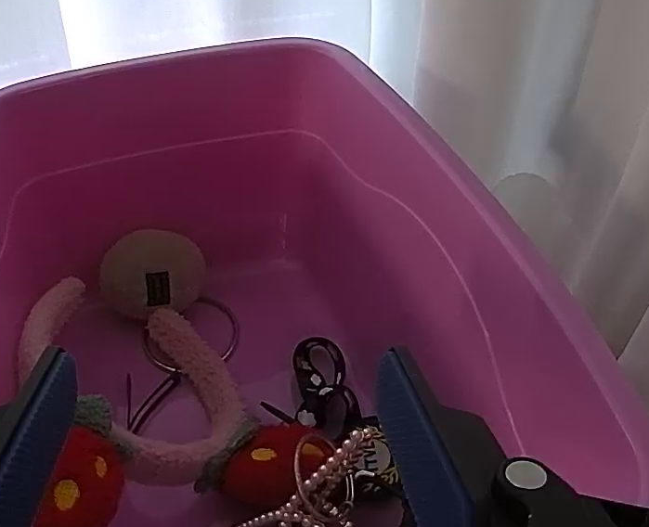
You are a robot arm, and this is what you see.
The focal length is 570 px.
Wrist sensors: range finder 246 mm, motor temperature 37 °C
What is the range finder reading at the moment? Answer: The range finder reads 246 mm.
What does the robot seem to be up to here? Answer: Reaching for accessories in a bin
What's the z-distance of the fuzzy pink headband at (197, 383) from the camera, in inches? Digits only. Answer: 15
Tell which is farther away: the pink plastic bin at (472, 275) or the spot at (150, 276). Answer: spot at (150, 276)
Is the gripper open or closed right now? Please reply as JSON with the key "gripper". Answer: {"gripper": "open"}
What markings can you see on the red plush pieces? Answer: They have yellow spots on them.
